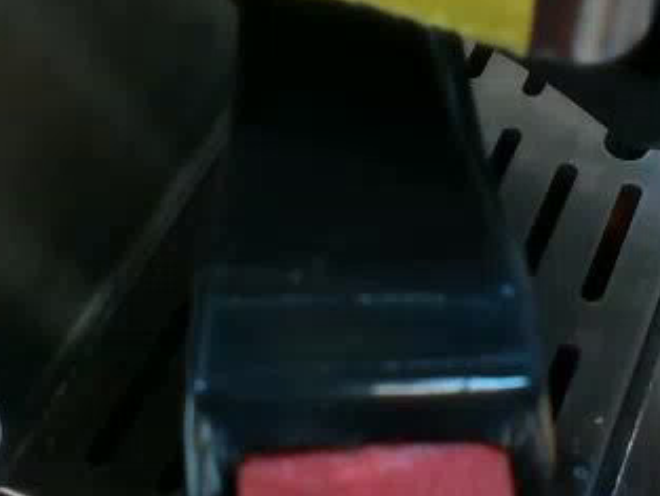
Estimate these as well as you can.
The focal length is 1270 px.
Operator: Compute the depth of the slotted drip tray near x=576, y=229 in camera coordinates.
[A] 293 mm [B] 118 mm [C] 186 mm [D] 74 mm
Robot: A
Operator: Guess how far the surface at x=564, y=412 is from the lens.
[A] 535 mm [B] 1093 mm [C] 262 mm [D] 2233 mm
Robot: C
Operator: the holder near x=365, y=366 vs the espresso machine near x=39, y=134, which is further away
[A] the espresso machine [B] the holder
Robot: A
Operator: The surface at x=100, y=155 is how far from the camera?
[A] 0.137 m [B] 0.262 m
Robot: B
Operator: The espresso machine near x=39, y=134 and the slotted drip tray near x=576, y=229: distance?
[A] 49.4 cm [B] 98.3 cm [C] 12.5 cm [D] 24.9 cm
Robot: C
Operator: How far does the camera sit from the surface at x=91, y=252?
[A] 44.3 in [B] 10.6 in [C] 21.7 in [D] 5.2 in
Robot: B
